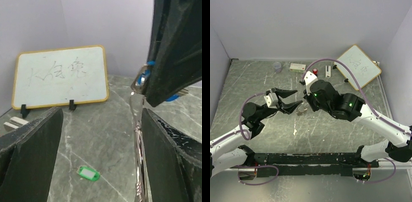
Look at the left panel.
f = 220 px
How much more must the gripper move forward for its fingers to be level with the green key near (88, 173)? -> 3.2 inches.
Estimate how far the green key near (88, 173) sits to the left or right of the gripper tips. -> 1.9 inches to the left.
